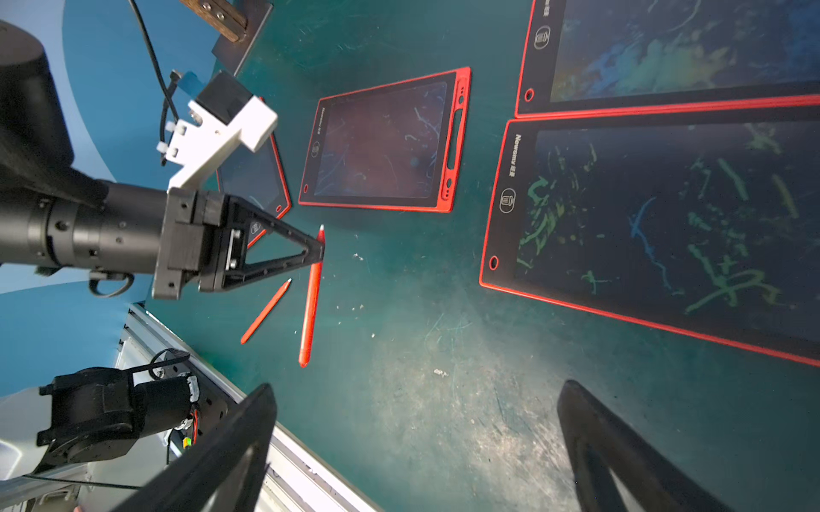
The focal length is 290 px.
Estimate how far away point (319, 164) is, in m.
0.387
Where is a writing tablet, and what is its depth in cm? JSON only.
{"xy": [381, 142], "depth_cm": 34.1}
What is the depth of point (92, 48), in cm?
47.6
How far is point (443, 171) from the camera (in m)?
0.292
